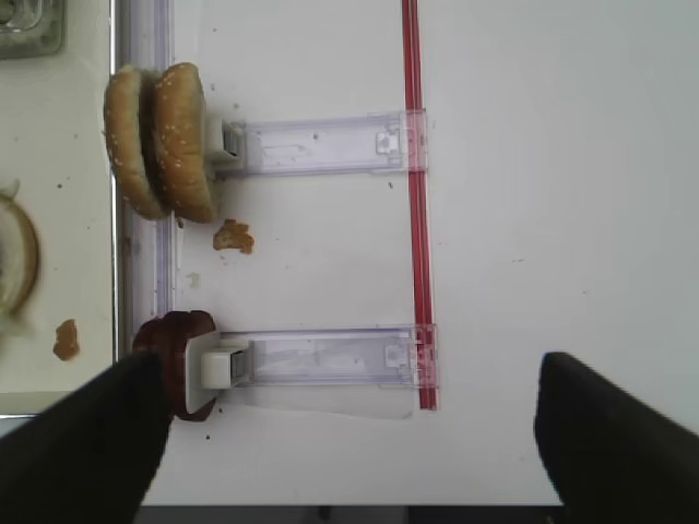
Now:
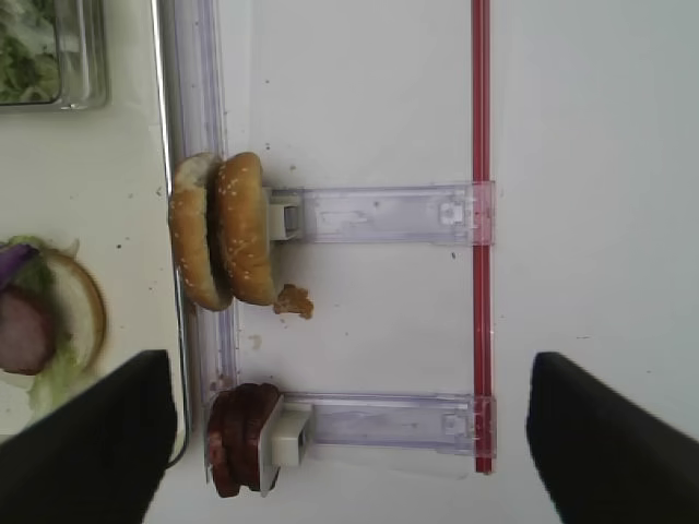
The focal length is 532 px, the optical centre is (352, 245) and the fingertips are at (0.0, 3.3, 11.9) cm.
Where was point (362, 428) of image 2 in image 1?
[301, 366]
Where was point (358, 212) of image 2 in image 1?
[298, 145]
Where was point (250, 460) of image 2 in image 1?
[177, 374]
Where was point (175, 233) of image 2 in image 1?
[108, 110]
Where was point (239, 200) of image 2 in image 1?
[174, 89]
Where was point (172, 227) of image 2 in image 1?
[105, 105]
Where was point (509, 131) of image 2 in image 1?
[437, 64]
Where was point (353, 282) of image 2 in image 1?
[293, 214]
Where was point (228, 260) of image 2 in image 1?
[161, 150]
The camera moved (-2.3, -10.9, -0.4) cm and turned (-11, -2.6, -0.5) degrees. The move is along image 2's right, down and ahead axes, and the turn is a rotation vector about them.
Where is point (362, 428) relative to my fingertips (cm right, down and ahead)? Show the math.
In image 1: (301, 366)
Lens distortion: small
Corrected for the turn = (301, 366) rotated by (11, 2.6, 0.5) degrees = (326, 261)
Shift in y = 261 - 428 = -167 px
Pixels from centre = 261 - 245 = 16 px
Depth = (focal length * move down - pixels from centre * move ahead) / shift = (532 * (-10.9) - 16 * (-0.4)) / (-167) = (-5798.8 - (-6.4)) / (-167) = -5792.4 / (-167) = 34.7 cm
Right of the camera = (x - centre x) * depth / focal length = (362 - 352) * 34.7 / 532 = 0.7 cm
Down from the camera = (y - centre y) * depth / focal length = (428 - 245) * 34.7 / 532 = 11.9 cm
From the fingertips = (right, down, depth) - fingertips = (0.7, 11.9, 34.7) - (0.0, 3.3, 11.9) = (0.7, 8.6, 22.8) cm
Between the fingers? no
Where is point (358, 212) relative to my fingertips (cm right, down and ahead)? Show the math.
In image 1: (298, 145)
Lens distortion: small
Corrected for the turn = (298, 145) rotated by (11, 2.6, 0.5) degrees = (321, 34)
Shift in y = 34 - 212 = -178 px
Pixels from centre = 34 - 245 = -211 px
Depth = (focal length * move down - pixels from centre * move ahead) / shift = (532 * (-10.9) - (-211) * (-0.4)) / (-178) = (-5798.8 - 84.4) / (-178) = -5883.2 / (-178) = 33.1 cm
Right of the camera = (x - centre x) * depth / focal length = (358 - 352) * 33.1 / 532 = 0.4 cm
Down from the camera = (y - centre y) * depth / focal length = (212 - 245) * 33.1 / 532 = -2.1 cm
From the fingertips = (right, down, depth) - fingertips = (0.4, -2.1, 33.1) - (0.0, 3.3, 11.9) = (0.4, -5.4, 21.2) cm
Between the fingers? no
